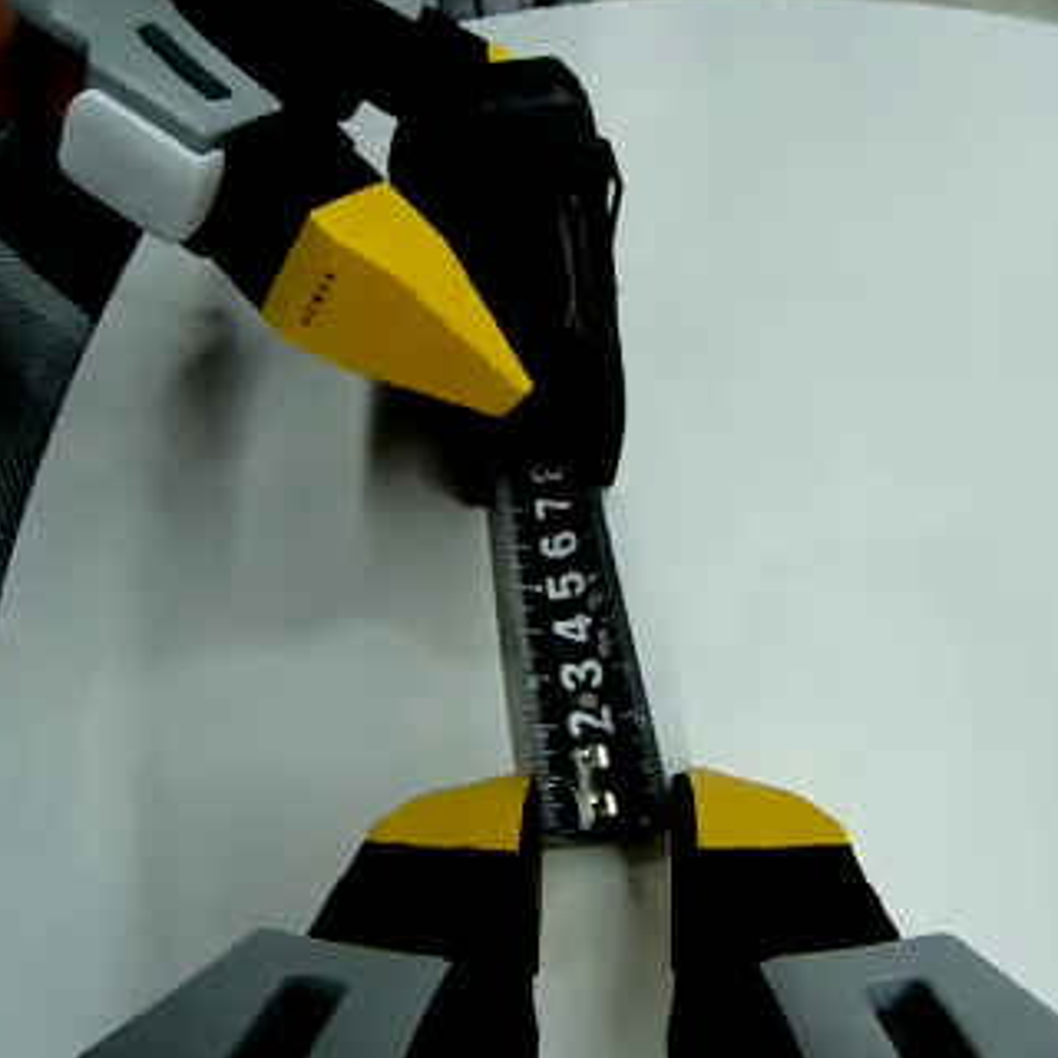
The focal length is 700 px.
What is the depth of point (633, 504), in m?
0.166
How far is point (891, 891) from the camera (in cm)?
10.6
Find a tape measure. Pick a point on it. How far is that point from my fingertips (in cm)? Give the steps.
Where the fingertips would meet: at (631, 750), depth ≈ 12.5 cm
Tape measure: at (596, 775), depth ≈ 10.9 cm
Ahead = object depth - fingertip depth = 10.9 - 12.5 = -1.6 cm
Right of the fingertips ≈ -0.6 cm
Down from the fingertips ≈ -0.3 cm
Distance = sqrt(ahead^2 + right^2 + down^2) = sqrt((-1.6)^2 + (-0.6)^2 + (-0.3)^2) = 1.7 cm
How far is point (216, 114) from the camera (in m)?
0.094
